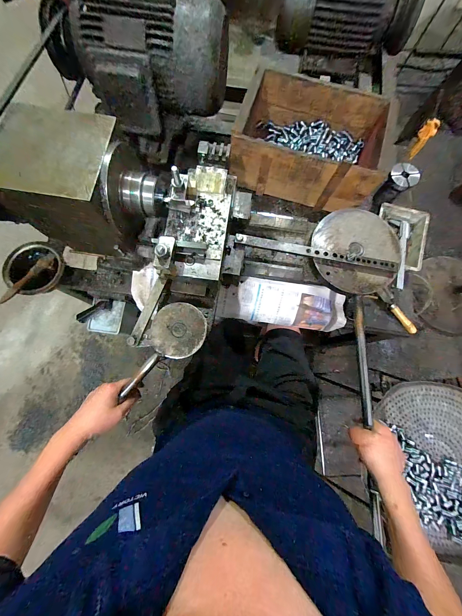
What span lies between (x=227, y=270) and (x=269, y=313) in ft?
0.61

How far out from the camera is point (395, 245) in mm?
512

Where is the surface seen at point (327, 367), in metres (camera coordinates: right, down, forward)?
(0.497, 0.304, 1.247)

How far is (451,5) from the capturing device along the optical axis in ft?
4.67

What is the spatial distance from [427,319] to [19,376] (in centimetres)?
214.4

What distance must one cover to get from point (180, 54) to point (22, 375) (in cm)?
148.0

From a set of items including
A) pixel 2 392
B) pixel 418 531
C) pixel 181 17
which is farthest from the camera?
pixel 2 392

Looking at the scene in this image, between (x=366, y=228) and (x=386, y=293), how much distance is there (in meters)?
0.20

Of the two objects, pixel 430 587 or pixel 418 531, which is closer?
pixel 430 587

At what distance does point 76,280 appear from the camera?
2.068 ft

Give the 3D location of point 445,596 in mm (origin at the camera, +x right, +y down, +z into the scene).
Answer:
(269, 361, 304)

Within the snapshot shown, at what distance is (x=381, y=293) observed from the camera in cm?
60.8

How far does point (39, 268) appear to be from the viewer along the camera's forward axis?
57.9 cm

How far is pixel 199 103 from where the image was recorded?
0.55 m

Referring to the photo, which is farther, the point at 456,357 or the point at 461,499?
the point at 456,357

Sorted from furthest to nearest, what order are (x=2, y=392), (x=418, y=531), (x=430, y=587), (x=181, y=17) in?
(x=2, y=392), (x=181, y=17), (x=418, y=531), (x=430, y=587)

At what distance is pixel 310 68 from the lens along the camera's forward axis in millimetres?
732

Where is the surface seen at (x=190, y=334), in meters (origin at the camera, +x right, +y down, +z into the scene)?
(-0.072, 0.047, 0.435)

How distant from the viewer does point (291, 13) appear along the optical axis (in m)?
0.63

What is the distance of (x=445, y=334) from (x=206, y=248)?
1486mm

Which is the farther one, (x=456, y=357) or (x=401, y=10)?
(x=456, y=357)

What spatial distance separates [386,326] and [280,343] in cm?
27.9

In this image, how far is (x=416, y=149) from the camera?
0.73 m
